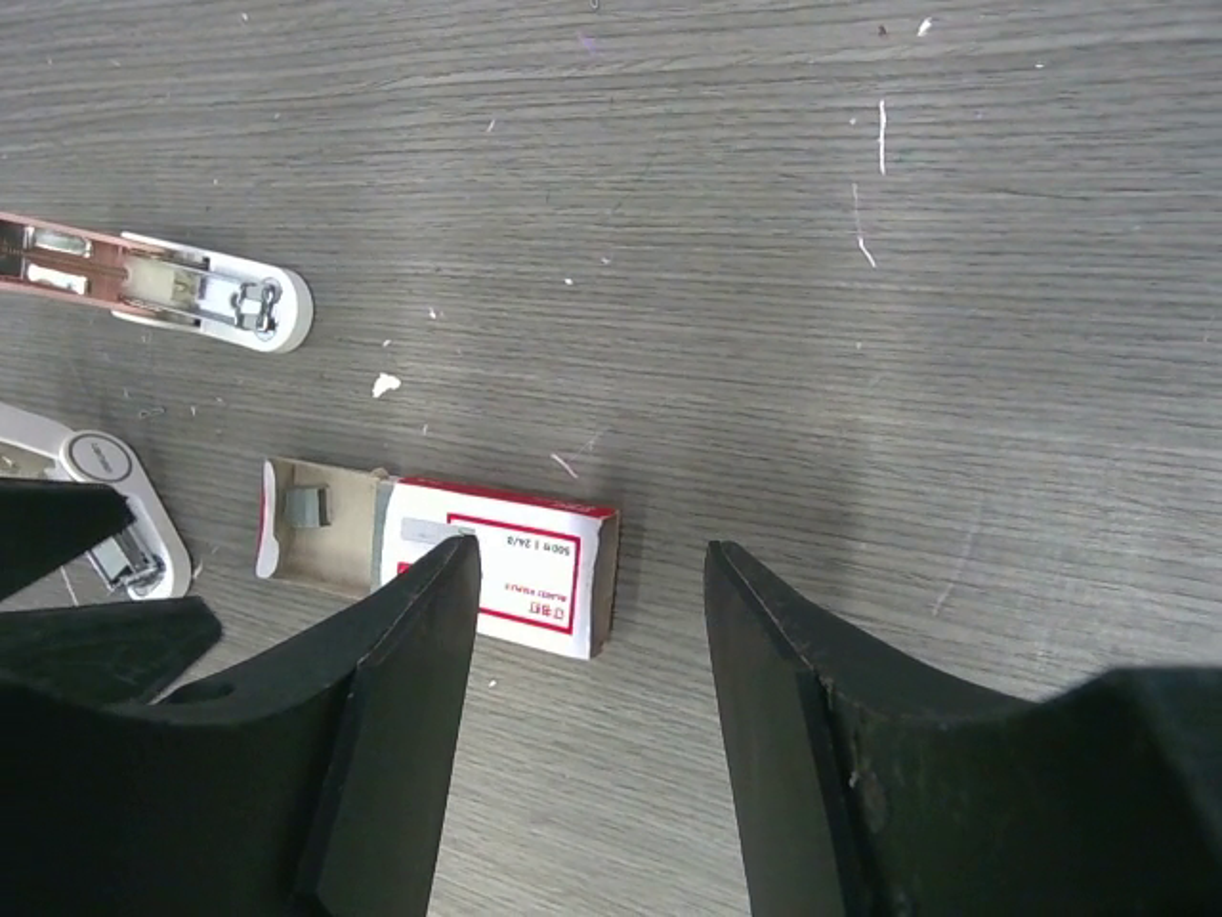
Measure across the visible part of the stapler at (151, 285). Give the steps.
Real size ≈ 2.7 cm
Edges: (143, 324), (162, 242)
Apparent size = √((162 - 143)² + (324 - 242)²) = 84 px
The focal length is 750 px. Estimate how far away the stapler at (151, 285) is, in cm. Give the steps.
Depth = focal length × real size / apparent size = 750 × 2.7 / 84 = 24.1 cm
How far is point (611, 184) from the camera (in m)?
0.200
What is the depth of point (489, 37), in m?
0.210
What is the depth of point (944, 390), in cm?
17.3
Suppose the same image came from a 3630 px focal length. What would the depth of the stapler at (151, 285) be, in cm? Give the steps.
Depth = focal length × real size / apparent size = 3630 × 2.7 / 84 = 116.7 cm
